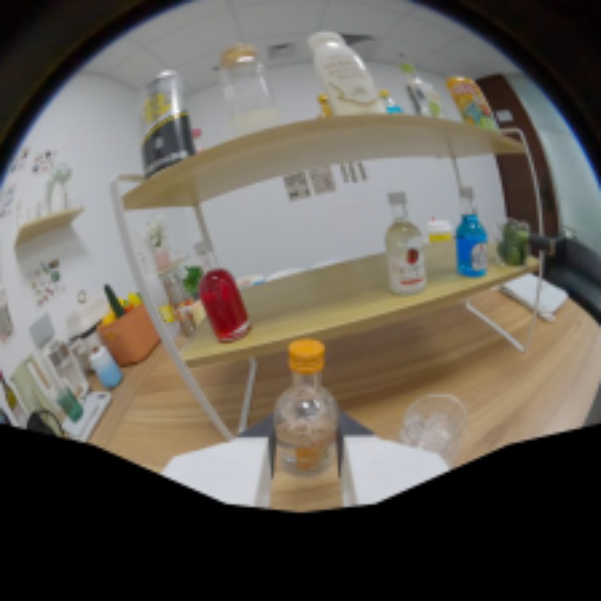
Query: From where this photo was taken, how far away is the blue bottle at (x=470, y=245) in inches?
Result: The camera is 7.5 inches from the blue bottle at (x=470, y=245).
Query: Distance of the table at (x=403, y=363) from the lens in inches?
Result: Approximately 13.6 inches.
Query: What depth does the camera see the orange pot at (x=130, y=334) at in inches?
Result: Maybe 21.0 inches.
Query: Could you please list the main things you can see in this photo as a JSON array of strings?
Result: ["two-tier shelf", "bottles", "black and yellow can", "glass", "wooden table", "wall shelf", "orange container", "white wall", "gripper"]
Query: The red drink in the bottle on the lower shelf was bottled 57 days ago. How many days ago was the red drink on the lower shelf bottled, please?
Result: It was bottled 57 days ago.
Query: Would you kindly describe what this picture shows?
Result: A gripper is at a clear bottle with an orange cap on a wooden table, in front of a two-tier shelf holding various bottles and a can.
